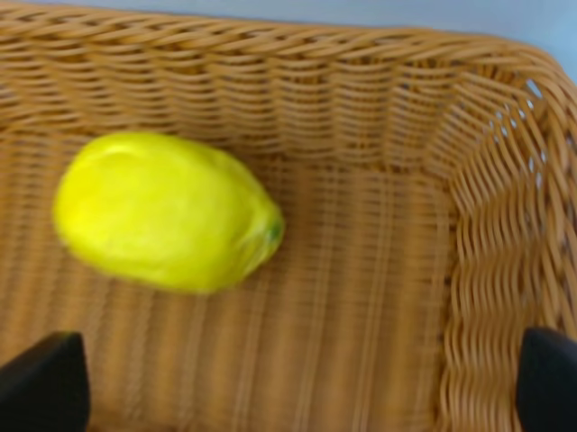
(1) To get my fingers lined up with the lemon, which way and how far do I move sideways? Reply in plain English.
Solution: The side-to-side move that centers the gripper on the lemon is 1.9 inches left.
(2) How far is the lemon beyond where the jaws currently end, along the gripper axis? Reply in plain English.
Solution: In the pointing direction, the distance still to close between the jaws and the lemon is 3.2 inches.
